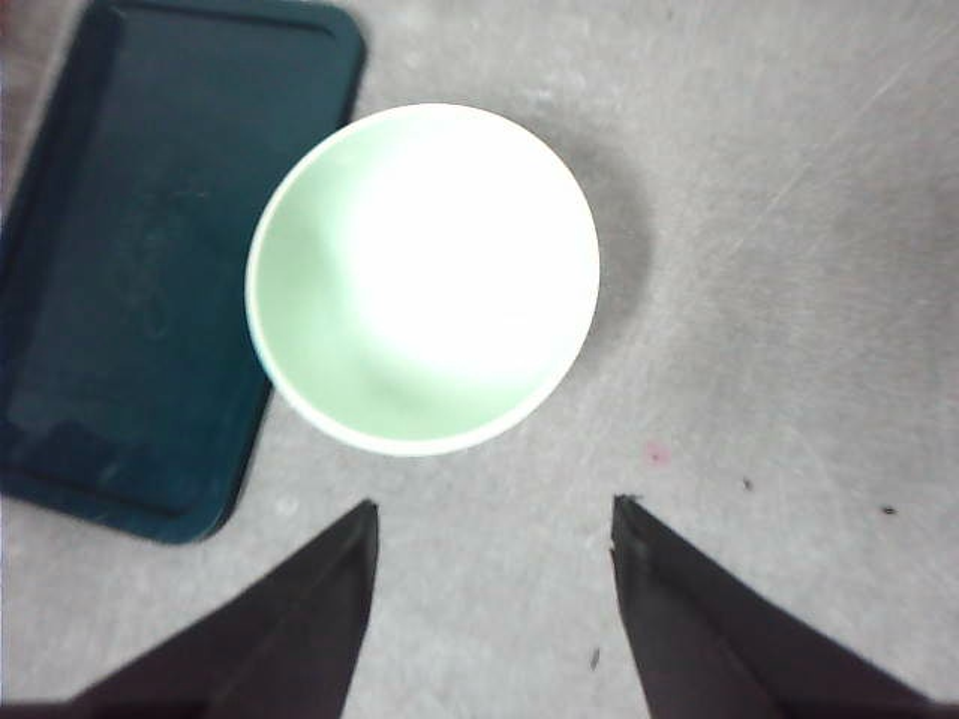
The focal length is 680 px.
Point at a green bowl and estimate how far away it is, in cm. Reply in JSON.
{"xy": [424, 262], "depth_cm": 31.8}
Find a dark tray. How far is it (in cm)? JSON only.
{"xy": [188, 104], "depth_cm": 34.3}
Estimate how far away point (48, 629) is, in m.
0.312
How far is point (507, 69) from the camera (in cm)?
32.7
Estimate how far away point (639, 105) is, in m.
0.313
